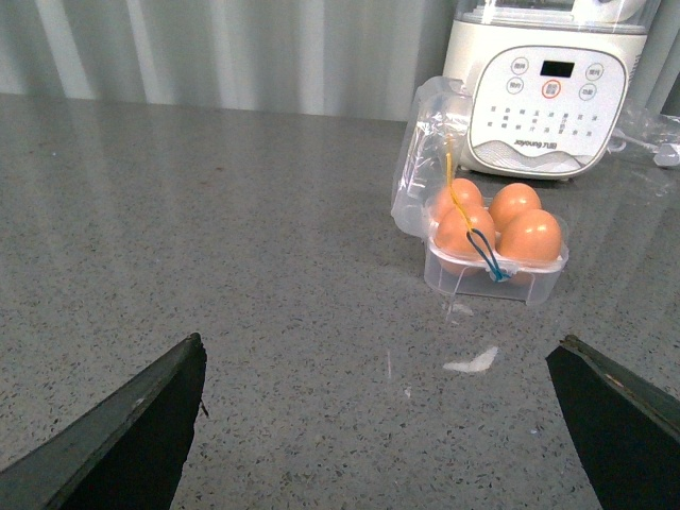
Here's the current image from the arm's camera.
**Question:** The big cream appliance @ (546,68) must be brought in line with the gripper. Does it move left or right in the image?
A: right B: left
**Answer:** B: left

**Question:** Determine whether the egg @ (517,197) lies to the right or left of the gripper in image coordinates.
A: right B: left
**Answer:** A: right

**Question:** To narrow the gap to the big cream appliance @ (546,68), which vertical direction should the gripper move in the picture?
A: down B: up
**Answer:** B: up

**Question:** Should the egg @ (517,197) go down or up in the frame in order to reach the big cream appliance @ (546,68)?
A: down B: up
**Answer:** B: up

